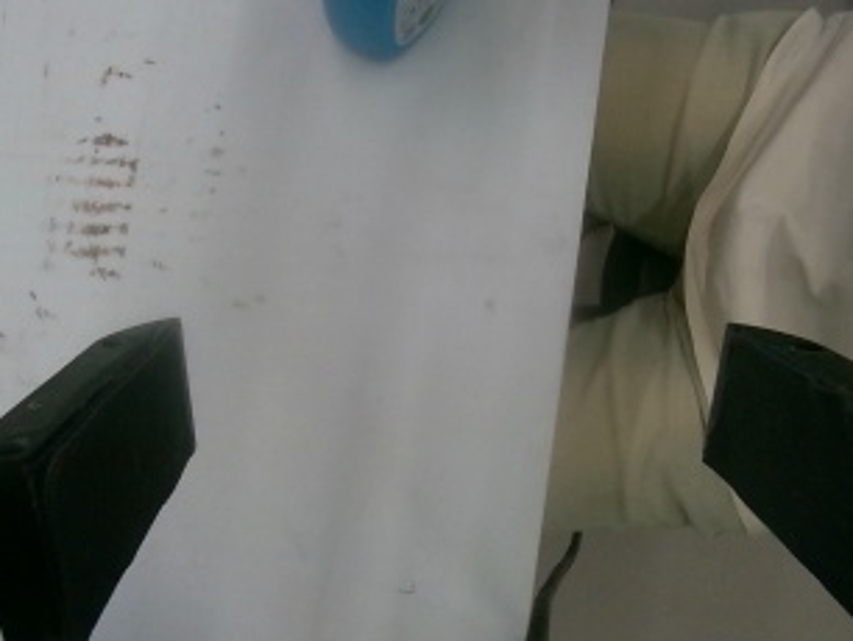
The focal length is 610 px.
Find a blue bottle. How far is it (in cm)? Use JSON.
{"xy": [386, 6], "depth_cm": 24.5}
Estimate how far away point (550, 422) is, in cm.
29.8
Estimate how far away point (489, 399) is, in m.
0.30
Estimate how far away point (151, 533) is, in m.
0.30
